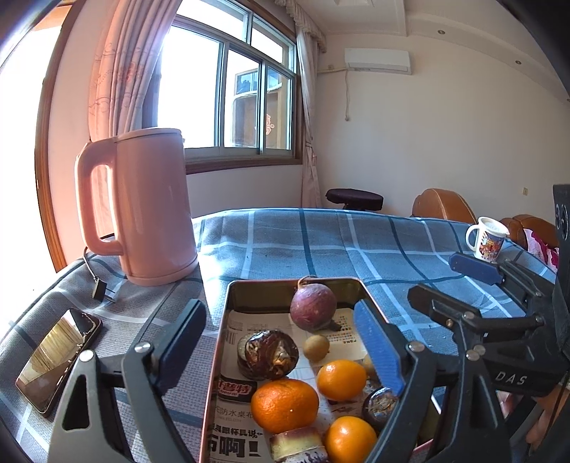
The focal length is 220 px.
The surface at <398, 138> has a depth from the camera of 199.1 centimetres.
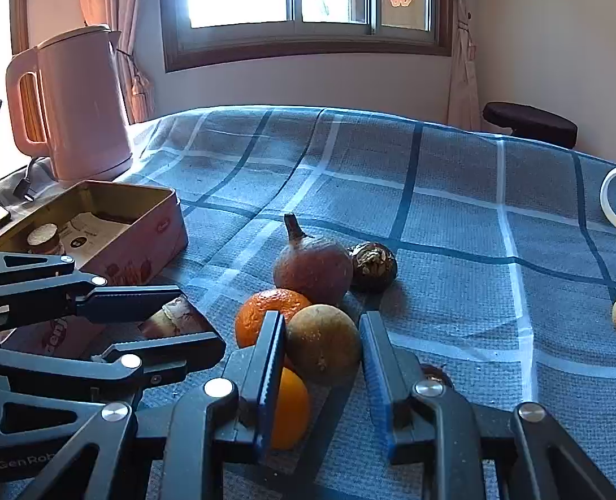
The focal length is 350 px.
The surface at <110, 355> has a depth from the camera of 11.2 centimetres.
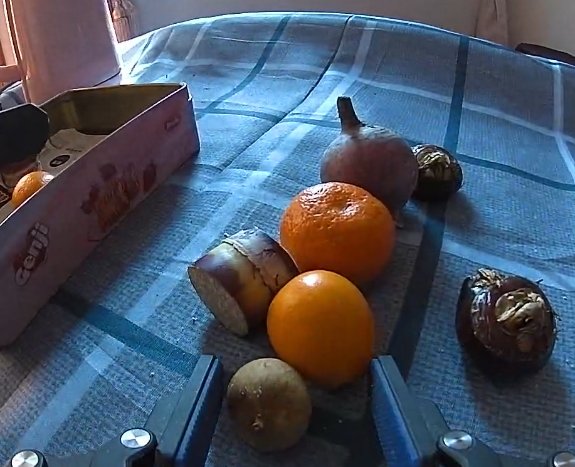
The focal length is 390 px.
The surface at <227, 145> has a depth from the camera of 26.8 centimetres.
